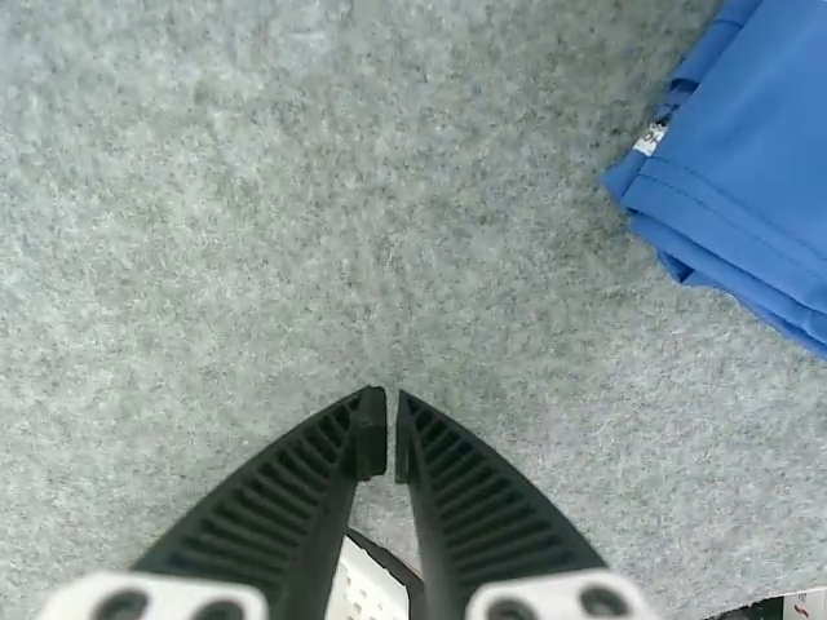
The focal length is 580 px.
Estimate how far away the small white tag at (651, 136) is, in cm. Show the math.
Physical size ~ 1.0 cm
Edge pixels: (642, 151), (660, 124)
Size in the image = sqrt((660 - 642)**2 + (151 - 124)**2) = 32 px
Distance = focal length * physical size / size in the image = 580 * 1.0 / 32 = 18.1 cm
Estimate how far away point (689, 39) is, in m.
0.19
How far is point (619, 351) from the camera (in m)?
0.24
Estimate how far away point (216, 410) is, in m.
0.25
